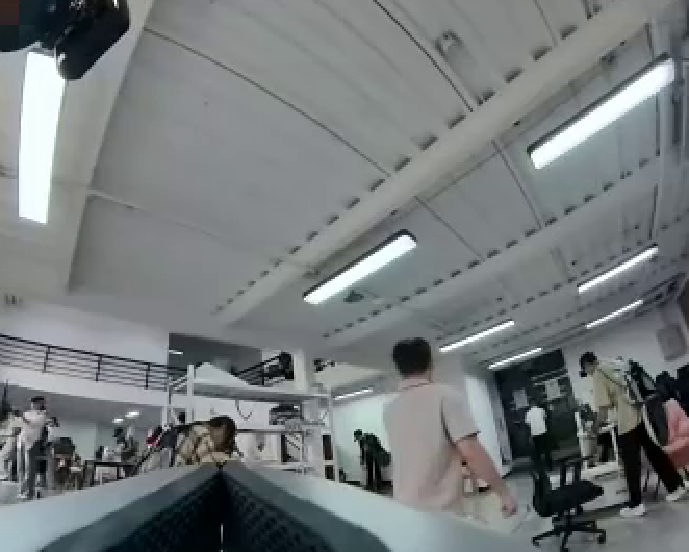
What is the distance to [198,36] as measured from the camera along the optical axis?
1.33 meters

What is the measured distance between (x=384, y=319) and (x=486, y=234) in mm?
1823

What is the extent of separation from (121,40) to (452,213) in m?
2.89

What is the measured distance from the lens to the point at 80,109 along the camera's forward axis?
130.7 cm

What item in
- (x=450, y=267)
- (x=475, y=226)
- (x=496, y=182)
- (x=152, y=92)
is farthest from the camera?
(x=450, y=267)

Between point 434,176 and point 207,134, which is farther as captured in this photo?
point 434,176

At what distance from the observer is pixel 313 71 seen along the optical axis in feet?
5.58

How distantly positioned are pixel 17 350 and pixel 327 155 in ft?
21.80

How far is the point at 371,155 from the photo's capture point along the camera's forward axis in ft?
7.65

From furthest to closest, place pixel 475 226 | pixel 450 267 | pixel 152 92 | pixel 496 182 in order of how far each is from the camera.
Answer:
1. pixel 450 267
2. pixel 475 226
3. pixel 496 182
4. pixel 152 92

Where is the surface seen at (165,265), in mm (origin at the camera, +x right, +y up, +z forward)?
(-1784, 139, 2834)

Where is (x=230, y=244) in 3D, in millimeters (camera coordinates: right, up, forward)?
(-1042, 310, 2804)

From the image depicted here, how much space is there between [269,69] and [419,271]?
112.89 inches

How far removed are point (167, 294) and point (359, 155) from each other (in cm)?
262.4

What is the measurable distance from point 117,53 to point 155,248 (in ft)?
6.18

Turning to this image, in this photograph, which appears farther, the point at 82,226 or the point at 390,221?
the point at 390,221

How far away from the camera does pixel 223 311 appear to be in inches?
149.54

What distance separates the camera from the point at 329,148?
7.204ft

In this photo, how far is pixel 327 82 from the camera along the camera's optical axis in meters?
1.78

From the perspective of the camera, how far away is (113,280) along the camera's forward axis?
9.208 feet

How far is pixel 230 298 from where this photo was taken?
143.84 inches

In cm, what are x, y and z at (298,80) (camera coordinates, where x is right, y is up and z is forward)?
(-19.6, 114.4, 172.1)

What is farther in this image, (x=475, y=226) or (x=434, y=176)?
(x=475, y=226)
